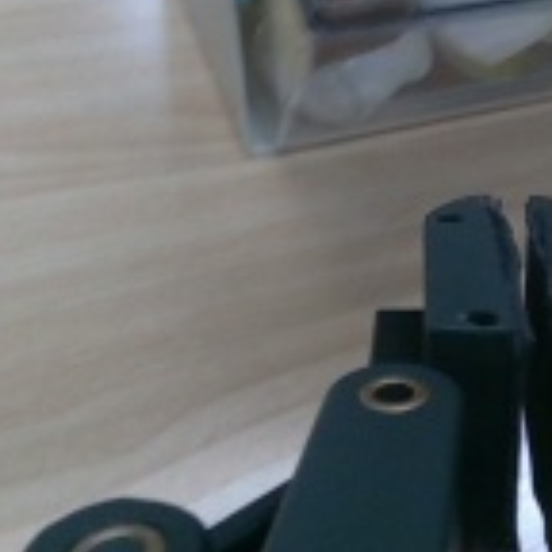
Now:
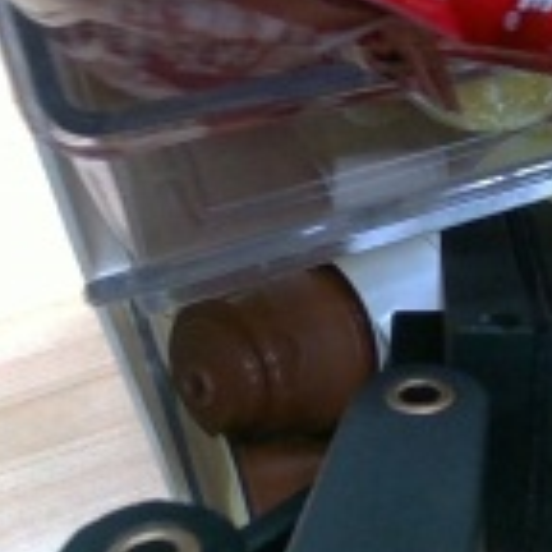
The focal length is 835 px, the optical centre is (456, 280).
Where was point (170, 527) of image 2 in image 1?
on the gripper
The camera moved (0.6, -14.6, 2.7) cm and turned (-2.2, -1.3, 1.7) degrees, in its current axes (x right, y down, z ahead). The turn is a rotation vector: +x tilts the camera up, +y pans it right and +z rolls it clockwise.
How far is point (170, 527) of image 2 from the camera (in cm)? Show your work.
In image 1: it moves with the camera, so can't triangulate
Estimated depth: about 6.4 cm
